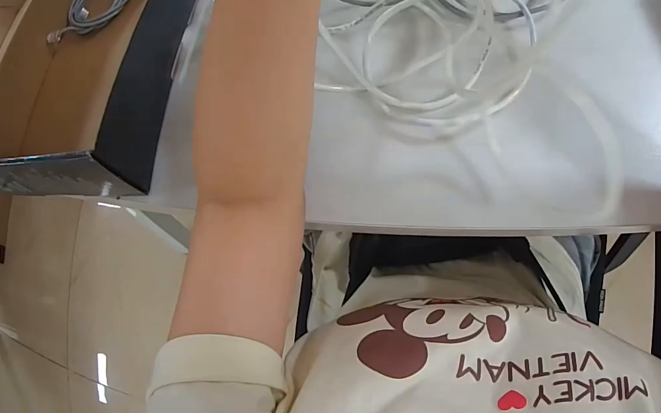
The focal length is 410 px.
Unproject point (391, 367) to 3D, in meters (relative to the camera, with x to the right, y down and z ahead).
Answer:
(0.029, 0.092, 0.217)

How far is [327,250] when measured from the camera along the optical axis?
0.484 meters

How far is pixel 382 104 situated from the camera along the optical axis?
0.300m

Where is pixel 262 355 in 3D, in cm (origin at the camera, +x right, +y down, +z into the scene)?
(-4.2, 8.3, 21.4)

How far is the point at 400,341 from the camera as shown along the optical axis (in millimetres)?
234

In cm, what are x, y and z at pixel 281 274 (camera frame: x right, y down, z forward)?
(-3.1, 4.2, 24.7)

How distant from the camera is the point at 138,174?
0.306 metres

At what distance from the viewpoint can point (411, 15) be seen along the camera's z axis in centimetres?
33.1

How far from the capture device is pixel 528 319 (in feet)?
0.805

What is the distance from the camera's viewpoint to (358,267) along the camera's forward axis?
1.309 feet

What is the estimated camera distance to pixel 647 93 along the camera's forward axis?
0.267m

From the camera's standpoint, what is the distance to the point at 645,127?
260mm
